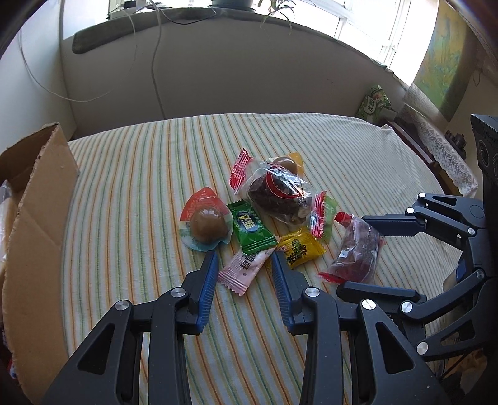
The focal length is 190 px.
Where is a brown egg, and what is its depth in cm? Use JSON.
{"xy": [208, 226], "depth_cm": 12.4}
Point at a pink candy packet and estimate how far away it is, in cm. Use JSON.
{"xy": [237, 274], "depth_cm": 11.8}
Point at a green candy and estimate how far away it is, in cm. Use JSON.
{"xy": [255, 238], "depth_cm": 12.9}
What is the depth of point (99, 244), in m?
0.112
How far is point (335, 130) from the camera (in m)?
0.269
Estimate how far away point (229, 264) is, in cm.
12.2
